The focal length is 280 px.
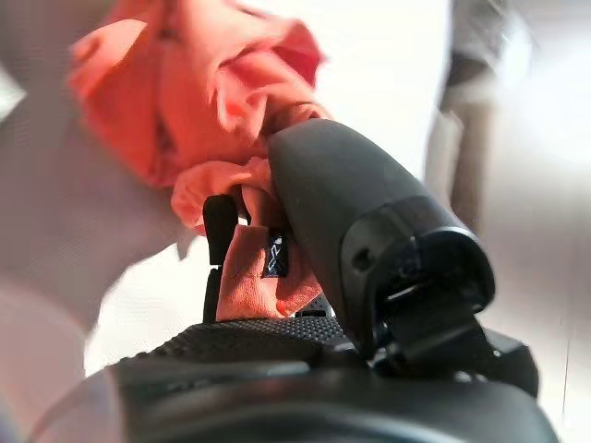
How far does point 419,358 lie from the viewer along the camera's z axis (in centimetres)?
4.9

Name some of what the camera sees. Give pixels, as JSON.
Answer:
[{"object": "red cloth", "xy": [199, 110]}]
